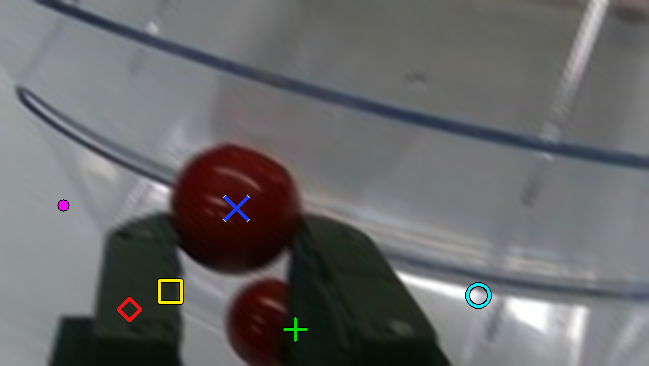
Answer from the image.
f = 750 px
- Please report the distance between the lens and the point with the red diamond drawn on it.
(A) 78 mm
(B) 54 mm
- A
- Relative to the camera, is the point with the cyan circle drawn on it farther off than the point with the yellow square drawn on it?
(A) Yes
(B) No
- A
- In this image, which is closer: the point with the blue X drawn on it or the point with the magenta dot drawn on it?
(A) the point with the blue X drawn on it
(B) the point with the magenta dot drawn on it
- A
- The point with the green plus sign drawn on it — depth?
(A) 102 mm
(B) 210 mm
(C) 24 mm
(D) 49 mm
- A
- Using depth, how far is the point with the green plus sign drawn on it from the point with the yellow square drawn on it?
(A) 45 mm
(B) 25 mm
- B
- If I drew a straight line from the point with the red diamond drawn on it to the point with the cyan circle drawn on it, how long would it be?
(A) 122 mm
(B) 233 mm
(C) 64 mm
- A
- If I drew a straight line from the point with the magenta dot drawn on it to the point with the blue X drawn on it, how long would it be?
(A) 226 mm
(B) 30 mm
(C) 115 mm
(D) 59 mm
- C
